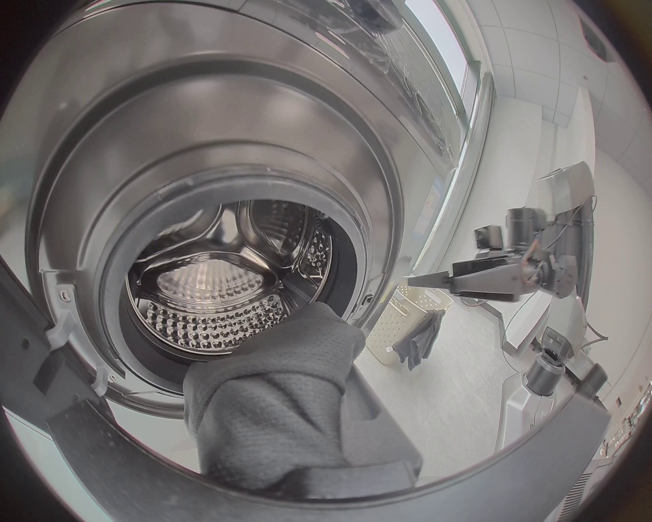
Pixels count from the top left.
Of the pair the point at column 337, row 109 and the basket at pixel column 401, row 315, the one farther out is the basket at pixel column 401, row 315.
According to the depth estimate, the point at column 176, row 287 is 0.348 m from the camera.
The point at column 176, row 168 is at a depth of 0.077 m.
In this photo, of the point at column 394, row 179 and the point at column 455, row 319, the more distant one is the point at column 455, row 319.
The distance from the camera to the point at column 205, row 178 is 0.089 m.
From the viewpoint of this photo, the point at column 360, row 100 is 0.110 m away.
